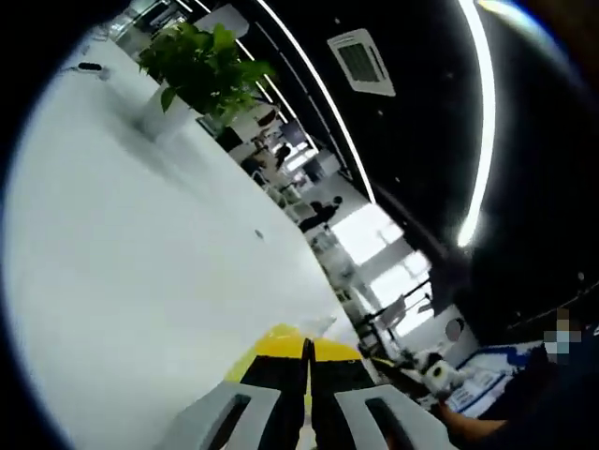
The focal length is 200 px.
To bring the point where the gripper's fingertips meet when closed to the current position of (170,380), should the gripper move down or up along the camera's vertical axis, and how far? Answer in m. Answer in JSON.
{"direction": "down", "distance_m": 0.086}

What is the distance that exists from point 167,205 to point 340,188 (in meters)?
6.704

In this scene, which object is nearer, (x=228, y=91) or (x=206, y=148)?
(x=228, y=91)

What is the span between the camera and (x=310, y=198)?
6.841 meters

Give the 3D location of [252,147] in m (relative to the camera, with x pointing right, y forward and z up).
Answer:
(-0.943, 2.878, 1.595)

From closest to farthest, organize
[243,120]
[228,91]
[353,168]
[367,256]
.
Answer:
[228,91]
[243,120]
[367,256]
[353,168]

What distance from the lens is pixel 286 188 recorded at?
3.804 m

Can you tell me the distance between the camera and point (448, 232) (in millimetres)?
3338

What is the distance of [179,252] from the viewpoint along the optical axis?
0.861 feet

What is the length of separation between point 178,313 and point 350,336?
827 millimetres

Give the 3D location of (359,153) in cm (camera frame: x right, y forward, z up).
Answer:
(124.1, 442.7, 226.6)

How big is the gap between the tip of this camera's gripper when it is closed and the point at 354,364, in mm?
56

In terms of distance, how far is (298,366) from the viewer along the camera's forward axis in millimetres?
78

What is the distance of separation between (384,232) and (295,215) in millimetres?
3105

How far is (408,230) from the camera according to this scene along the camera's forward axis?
506.1 centimetres

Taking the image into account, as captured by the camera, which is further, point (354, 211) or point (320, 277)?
point (354, 211)

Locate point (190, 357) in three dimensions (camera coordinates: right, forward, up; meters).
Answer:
(-0.138, 0.172, -0.130)

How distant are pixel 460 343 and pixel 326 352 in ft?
16.670

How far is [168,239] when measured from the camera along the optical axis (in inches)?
10.00

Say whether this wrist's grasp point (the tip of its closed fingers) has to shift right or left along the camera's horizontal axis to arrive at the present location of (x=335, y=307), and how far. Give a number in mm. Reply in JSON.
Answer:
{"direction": "right", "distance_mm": 131}

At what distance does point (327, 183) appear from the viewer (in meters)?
6.889

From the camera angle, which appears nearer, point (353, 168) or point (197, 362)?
point (197, 362)

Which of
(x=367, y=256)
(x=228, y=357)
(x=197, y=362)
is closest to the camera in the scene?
(x=197, y=362)

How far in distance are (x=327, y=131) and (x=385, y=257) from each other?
4073mm

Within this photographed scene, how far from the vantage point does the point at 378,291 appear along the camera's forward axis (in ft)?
15.467

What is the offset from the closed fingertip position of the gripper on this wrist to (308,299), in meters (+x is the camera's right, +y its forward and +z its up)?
(-0.002, 0.556, -0.141)

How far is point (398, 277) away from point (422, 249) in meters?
1.037
